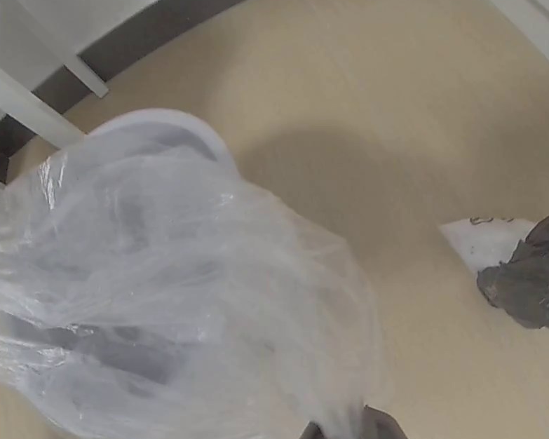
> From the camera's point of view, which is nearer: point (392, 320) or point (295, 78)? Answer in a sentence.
Between point (392, 320) and point (295, 78), the one more in the foreground is point (392, 320).
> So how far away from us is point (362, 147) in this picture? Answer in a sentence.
The distance between the lens and point (362, 147) is 46.3 centimeters.
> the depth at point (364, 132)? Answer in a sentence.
Point (364, 132) appears at a camera distance of 47.1 centimeters.
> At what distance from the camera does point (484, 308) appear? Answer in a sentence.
The camera sees point (484, 308) at a depth of 33.7 centimeters.
